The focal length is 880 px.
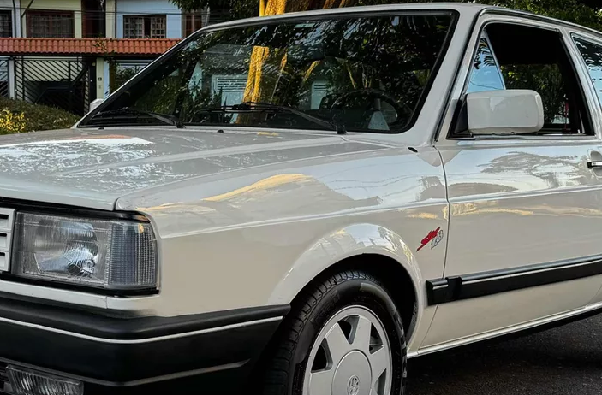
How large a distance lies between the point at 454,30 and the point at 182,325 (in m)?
1.78

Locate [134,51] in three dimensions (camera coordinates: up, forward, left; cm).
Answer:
(447, 2661, 511)

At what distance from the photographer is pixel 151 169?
2.40m

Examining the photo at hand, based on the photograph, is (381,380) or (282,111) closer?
(381,380)

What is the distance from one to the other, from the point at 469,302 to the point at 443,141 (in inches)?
23.1

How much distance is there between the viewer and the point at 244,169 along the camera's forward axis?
2.46m

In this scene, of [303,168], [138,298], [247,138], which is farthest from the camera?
[247,138]

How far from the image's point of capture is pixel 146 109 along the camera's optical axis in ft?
12.2

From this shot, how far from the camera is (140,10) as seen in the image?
1433 inches

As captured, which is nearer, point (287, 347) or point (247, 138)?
point (287, 347)

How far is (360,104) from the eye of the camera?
3307 millimetres

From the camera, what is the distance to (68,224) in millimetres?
2202

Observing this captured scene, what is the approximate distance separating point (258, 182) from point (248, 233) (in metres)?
0.17

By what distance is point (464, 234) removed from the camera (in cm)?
309

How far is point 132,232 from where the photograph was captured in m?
2.14

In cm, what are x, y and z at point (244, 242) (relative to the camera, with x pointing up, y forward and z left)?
(-12, 233, 15)

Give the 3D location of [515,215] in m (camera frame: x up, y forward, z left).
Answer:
(-0.07, 3.30, -0.79)

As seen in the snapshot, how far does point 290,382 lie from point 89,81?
18.8m

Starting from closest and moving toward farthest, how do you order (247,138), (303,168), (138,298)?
(138,298) → (303,168) → (247,138)

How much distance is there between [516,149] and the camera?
11.1 feet

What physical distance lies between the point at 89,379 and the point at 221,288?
1.32 ft

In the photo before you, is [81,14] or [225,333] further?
[81,14]

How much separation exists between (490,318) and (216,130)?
125cm
